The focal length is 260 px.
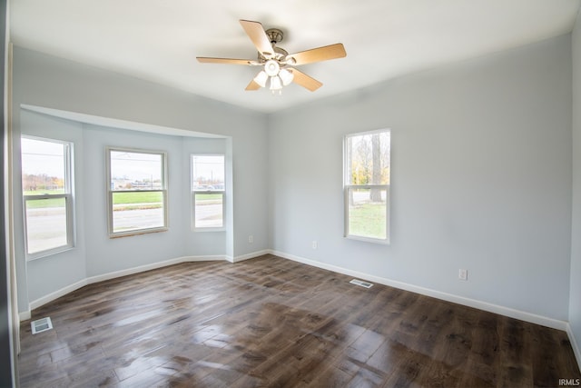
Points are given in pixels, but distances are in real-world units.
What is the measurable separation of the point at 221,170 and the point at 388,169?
294 cm

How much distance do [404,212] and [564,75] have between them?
6.44ft

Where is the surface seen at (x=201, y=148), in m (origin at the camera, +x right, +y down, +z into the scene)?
(-1.60, -0.82, 4.76)

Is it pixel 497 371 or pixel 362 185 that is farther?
pixel 362 185

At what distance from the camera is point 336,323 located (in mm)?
2668

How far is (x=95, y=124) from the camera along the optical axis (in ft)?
12.0

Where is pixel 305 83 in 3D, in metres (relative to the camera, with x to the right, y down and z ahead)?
(0.16, -1.19, 2.83)

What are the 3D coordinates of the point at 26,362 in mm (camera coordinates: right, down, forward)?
(-2097, 1335, 2094)

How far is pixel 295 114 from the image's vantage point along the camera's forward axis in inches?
185

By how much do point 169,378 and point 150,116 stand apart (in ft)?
10.2

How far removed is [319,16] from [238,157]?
9.71 ft

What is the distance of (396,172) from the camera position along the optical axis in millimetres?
3498

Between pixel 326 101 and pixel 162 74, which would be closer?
pixel 162 74

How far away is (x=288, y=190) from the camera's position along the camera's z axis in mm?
4867

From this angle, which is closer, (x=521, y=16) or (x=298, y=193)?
(x=521, y=16)

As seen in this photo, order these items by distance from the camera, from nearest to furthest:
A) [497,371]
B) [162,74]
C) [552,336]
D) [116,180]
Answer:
[497,371], [552,336], [162,74], [116,180]

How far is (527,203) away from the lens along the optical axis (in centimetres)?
262

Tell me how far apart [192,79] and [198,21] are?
1.32 metres

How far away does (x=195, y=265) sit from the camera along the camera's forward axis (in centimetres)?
456

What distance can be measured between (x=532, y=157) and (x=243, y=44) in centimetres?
305

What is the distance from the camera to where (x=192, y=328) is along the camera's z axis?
259 cm

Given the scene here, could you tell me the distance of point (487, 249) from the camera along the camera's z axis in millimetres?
2852

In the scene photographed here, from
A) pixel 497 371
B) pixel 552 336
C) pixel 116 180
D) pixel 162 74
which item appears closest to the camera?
pixel 497 371
